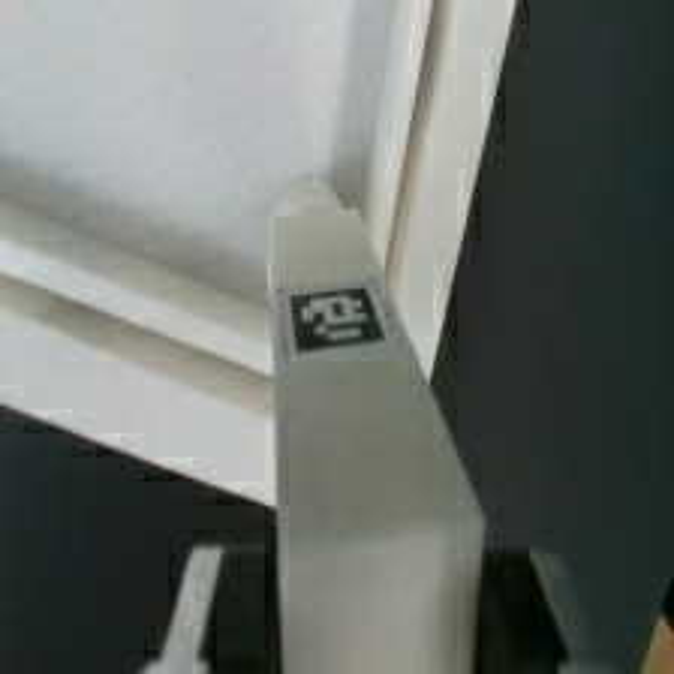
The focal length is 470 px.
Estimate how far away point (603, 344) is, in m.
0.226
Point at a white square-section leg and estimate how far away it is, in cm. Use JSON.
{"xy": [368, 482], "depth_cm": 7.6}
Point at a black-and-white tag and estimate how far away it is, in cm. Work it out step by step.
Position in the image: (332, 320)
Edges: (292, 325), (373, 313)
Apparent span = √((373 − 292)² + (325 − 313)²) = 82 px
Actual span ≈ 1.9 cm
Distance = focal length × actual span / apparent span = 470 × 1.9 / 82 = 10.9 cm
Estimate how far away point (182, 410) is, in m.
0.176
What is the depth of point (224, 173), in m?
0.186
